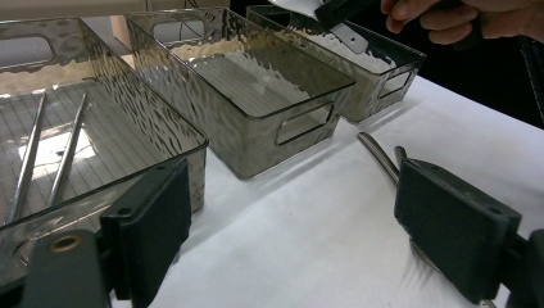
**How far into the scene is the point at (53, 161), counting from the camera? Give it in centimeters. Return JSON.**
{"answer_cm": 25.2}

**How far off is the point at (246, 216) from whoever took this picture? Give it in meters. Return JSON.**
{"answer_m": 0.247}

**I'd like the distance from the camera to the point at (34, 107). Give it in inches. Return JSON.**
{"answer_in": 11.9}

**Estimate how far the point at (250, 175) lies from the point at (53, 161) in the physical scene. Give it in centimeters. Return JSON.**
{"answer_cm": 18.1}

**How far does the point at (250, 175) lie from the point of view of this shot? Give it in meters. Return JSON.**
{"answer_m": 0.276}

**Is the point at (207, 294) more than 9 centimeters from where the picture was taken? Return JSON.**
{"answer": true}

